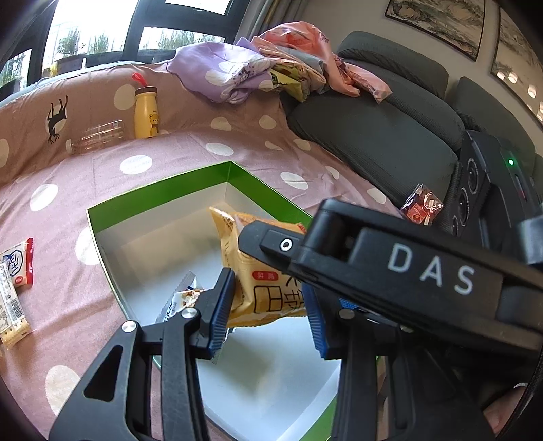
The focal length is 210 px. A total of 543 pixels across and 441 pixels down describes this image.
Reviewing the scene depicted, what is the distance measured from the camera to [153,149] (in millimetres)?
379

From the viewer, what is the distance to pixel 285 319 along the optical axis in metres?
0.206

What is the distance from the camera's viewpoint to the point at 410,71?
0.587 metres

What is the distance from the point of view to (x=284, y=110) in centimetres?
74.4

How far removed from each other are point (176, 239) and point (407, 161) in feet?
2.318

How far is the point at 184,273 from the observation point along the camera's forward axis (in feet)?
0.694

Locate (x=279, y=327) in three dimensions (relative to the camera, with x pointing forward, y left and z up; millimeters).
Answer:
(197, -8, -110)

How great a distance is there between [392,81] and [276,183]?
0.755 metres

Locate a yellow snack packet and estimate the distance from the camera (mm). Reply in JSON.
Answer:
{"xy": [261, 271], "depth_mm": 118}

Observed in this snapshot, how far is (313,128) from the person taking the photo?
2.356ft

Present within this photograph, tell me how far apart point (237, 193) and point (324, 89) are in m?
0.663

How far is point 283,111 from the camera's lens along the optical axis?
73.5 cm

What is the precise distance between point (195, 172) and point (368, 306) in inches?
9.69

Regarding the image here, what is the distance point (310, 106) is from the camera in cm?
72.7

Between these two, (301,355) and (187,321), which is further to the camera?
(301,355)

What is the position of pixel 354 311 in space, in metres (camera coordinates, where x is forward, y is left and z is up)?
(0.074, -0.033, -0.036)

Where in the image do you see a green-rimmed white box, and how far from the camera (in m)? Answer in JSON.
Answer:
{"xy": [159, 189], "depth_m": 0.211}

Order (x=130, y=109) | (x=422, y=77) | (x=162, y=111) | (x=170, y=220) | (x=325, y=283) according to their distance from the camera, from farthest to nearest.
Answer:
1. (x=422, y=77)
2. (x=162, y=111)
3. (x=130, y=109)
4. (x=170, y=220)
5. (x=325, y=283)

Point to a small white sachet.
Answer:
(179, 301)

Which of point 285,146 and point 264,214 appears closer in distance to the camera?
point 264,214
